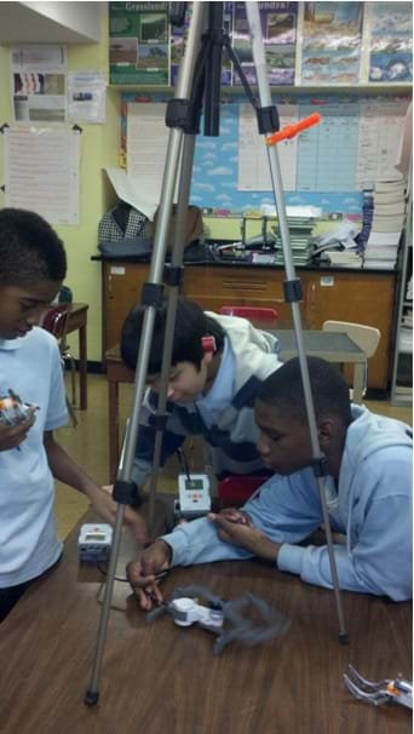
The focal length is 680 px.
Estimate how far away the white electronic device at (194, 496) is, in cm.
145.3
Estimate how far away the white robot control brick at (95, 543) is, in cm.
123.9
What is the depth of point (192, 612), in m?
1.047
